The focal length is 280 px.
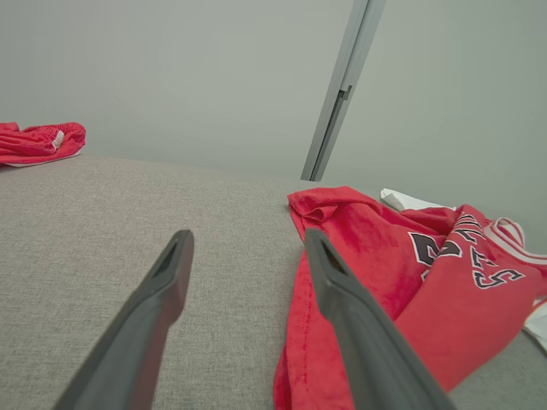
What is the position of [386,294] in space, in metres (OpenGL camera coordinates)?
(0.096, -0.077, -0.241)

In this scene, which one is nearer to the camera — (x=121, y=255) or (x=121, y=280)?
(x=121, y=280)

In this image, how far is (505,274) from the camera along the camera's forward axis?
0.963 feet

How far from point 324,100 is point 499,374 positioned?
2.060 feet

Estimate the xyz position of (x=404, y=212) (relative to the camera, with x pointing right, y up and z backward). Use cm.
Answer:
(17.2, -1.0, -38.0)

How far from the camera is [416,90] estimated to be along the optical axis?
73.3 cm

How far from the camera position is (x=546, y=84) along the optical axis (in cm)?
76.6

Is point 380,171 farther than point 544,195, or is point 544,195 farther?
point 544,195

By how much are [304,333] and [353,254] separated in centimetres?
12.4

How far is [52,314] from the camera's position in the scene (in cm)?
17.2

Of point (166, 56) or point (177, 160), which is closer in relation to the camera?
point (166, 56)

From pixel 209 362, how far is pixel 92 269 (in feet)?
0.39

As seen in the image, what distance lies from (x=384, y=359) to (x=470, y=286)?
0.866 feet

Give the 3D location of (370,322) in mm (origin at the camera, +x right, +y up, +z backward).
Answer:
(23, -28, -66)

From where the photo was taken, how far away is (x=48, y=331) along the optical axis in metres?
0.16

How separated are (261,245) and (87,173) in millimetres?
251

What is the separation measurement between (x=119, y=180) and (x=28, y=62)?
1.522 feet

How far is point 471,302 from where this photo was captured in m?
0.24

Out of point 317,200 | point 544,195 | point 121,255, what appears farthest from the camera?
point 544,195

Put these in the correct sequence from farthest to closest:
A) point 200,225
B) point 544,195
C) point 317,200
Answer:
point 544,195, point 317,200, point 200,225

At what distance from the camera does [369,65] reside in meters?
0.69

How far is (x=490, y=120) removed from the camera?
80.1 cm

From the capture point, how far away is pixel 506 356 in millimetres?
232
